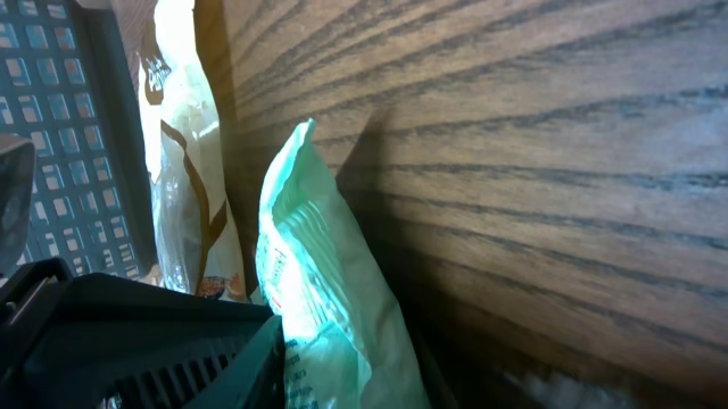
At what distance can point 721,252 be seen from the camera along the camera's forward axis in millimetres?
45

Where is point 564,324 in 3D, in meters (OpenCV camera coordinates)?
(0.036, 0.021, 0.064)

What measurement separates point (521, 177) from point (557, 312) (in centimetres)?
2.5

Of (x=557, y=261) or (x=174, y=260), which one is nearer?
(x=557, y=261)

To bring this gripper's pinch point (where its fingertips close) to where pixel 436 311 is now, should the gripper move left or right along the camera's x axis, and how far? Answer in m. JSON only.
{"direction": "right", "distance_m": 0.019}

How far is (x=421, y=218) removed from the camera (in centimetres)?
8.7

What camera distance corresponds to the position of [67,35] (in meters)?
0.393

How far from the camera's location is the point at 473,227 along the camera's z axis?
0.247 feet

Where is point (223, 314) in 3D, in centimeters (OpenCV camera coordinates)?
(-5.3, 4.3, 14.1)

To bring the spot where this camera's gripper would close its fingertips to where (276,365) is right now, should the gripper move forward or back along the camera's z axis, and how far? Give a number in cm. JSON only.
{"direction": "back", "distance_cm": 2.0}

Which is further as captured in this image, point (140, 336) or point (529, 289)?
point (140, 336)

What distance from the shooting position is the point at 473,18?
0.065 m

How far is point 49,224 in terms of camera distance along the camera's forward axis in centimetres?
40.0

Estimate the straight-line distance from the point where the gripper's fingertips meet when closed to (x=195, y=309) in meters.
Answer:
0.075

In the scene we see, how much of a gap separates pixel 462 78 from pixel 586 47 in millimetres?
22

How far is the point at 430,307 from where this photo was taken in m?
0.092

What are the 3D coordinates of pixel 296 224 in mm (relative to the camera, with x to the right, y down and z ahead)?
(-14, 5, 78)

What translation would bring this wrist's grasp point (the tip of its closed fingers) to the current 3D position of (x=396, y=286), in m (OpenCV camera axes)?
(0.010, -0.012, 0.006)

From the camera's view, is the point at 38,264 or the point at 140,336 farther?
the point at 38,264

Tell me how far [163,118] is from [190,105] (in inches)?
0.97

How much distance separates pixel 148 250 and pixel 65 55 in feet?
0.785

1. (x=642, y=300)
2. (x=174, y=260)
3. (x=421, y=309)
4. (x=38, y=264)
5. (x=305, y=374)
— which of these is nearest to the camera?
(x=642, y=300)

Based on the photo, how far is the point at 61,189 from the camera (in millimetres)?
404

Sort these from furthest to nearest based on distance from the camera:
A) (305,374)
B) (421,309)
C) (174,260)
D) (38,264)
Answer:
(174,260) > (38,264) > (421,309) > (305,374)

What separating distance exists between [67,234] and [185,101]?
358 millimetres

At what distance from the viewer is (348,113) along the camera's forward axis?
0.101 metres

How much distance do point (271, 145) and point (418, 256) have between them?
0.083 meters
